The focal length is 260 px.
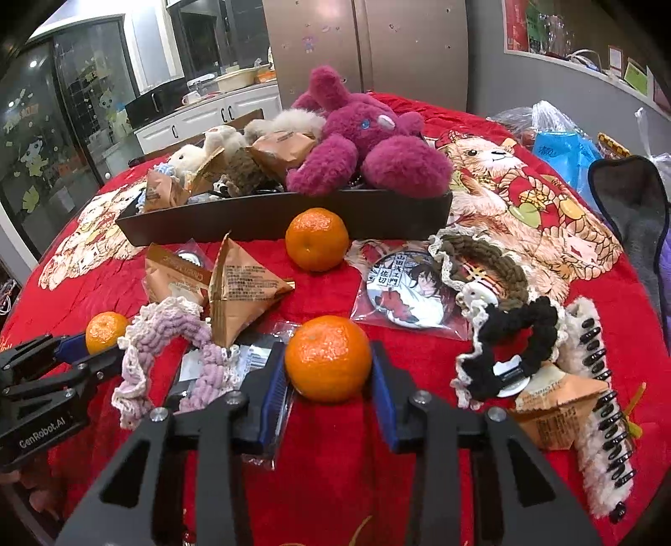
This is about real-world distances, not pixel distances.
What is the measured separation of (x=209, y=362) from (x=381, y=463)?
92 mm

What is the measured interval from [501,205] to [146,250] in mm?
349

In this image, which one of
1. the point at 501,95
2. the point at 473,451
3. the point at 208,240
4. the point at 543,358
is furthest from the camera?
the point at 501,95

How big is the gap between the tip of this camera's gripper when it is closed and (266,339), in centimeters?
3.5

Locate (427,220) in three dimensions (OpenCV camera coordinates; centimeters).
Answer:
(6.5, -3.9, 15.6)

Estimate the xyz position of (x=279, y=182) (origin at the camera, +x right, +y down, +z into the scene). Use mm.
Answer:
(-37, -74, 183)

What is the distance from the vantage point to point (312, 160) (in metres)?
0.15

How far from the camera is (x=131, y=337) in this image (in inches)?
3.34

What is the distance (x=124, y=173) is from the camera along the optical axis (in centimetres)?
46.0

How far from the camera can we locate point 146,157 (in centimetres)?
54.6

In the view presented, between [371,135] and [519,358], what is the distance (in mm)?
187

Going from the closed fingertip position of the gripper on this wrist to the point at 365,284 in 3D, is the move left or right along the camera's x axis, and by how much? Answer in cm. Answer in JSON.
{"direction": "right", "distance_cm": 2.1}

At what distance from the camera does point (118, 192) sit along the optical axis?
0.37 meters

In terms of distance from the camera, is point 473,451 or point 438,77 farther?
point 438,77

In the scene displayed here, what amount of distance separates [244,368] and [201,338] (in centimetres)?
2.7

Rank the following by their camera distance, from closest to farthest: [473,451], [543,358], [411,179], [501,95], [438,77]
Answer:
[473,451] < [543,358] < [411,179] < [501,95] < [438,77]

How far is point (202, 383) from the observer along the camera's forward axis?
0.11 m

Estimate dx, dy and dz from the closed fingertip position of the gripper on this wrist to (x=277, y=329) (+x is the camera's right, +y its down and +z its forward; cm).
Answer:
(-2.9, -1.0, 0.9)

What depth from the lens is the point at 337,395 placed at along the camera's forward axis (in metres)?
0.10

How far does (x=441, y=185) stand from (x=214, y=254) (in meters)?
0.17

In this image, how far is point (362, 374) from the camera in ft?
0.32

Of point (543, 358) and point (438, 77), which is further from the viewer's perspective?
point (438, 77)

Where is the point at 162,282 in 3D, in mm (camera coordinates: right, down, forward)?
(-92, 1, 122)

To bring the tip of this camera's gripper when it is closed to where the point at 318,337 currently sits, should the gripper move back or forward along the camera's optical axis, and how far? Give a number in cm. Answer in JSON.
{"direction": "back", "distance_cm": 2.7}

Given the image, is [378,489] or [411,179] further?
[411,179]

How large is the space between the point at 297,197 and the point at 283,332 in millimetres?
84

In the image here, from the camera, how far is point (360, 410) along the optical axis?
0.345 ft
